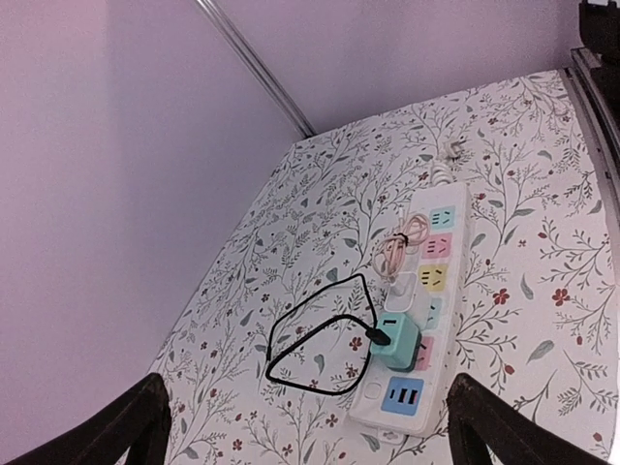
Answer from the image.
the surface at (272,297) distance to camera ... 50.8 cm
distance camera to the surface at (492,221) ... 35.4 cm
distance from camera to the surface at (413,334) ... 26.9 cm
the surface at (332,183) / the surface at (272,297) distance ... 25.8 cm
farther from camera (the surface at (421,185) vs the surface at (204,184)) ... The surface at (204,184)
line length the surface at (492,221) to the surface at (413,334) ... 18.5 cm
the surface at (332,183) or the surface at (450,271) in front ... The surface at (450,271)
